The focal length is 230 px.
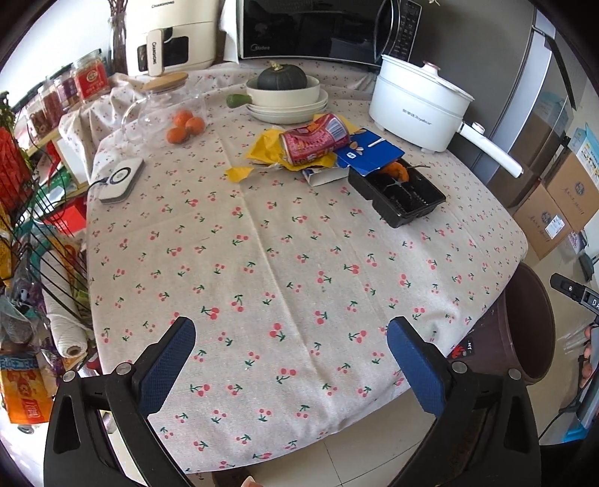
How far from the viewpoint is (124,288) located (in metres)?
0.211

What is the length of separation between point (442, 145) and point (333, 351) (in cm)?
51.6

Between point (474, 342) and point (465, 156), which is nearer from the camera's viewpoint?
point (474, 342)

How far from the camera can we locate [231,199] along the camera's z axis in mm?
295

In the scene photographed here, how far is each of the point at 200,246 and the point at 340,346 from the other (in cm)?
18.8

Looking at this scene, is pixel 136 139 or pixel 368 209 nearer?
pixel 368 209

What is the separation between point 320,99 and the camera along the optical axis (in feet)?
1.337

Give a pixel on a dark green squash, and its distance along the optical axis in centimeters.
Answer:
(280, 76), 35.6 centimeters

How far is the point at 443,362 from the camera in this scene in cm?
6.6

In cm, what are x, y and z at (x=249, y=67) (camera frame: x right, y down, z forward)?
(-10.2, -42.7, 39.8)

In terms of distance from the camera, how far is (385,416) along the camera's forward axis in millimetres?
408

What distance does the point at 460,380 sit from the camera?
0.179ft

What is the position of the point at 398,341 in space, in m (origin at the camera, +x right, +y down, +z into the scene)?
(0.049, 0.041, 0.092)

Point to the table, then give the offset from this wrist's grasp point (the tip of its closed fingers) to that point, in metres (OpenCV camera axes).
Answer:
(284, 262), offset (-0.009, -0.024, 0.121)

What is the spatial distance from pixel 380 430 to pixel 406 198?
0.506 m

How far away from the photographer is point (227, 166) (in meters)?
0.329

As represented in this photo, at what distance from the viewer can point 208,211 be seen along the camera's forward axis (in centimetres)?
28.1

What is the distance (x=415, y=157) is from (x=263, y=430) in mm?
525

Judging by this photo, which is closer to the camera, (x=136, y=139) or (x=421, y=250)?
(x=421, y=250)
